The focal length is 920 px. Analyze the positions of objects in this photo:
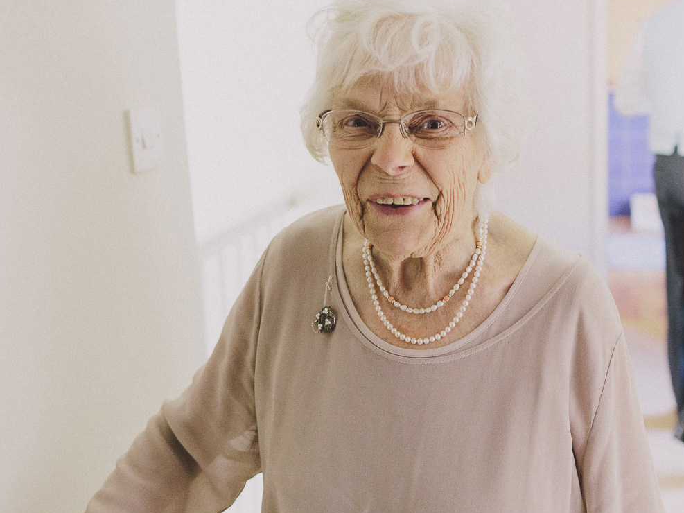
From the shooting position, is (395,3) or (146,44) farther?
(146,44)

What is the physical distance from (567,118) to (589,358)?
4123mm

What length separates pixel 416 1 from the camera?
3.86ft

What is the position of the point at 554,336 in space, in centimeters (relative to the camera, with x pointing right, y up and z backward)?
(28, -10, -119)

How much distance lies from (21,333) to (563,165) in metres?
4.24

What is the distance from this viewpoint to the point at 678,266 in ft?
11.3

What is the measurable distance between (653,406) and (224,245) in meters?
2.24

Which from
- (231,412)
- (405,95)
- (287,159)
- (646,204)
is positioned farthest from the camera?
(646,204)

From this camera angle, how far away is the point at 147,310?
65.7 inches

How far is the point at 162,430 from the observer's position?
1.41m

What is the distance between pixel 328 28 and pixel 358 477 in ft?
2.00

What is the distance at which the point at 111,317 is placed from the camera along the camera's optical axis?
156cm

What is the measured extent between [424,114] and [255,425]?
1.86 feet

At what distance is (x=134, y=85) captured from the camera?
159 cm

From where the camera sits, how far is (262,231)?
2696 millimetres

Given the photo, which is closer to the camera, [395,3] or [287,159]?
[395,3]

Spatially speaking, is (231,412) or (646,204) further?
(646,204)

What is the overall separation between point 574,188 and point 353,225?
404 cm

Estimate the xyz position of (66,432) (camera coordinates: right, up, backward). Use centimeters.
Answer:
(-43, -28, -145)

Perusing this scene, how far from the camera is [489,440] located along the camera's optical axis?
3.90 feet

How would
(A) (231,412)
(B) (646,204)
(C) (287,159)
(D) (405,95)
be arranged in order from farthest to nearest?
(B) (646,204)
(C) (287,159)
(A) (231,412)
(D) (405,95)

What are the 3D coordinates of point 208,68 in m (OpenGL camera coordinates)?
(-0.37, 0.52, -2.59)

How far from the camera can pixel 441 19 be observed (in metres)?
1.17
